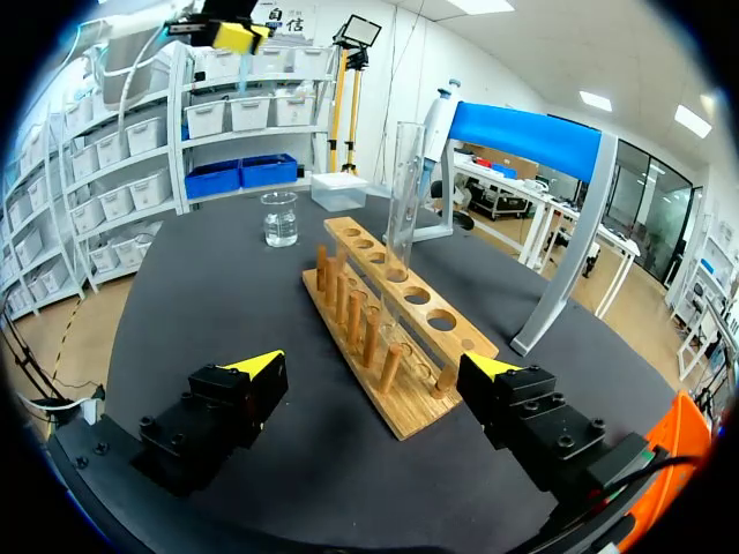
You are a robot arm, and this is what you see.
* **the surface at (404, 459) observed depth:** 14.5 cm
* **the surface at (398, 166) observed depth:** 15.6 cm
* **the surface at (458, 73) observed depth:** 233.9 cm
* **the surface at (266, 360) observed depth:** 8.6 cm
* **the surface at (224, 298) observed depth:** 27.8 cm
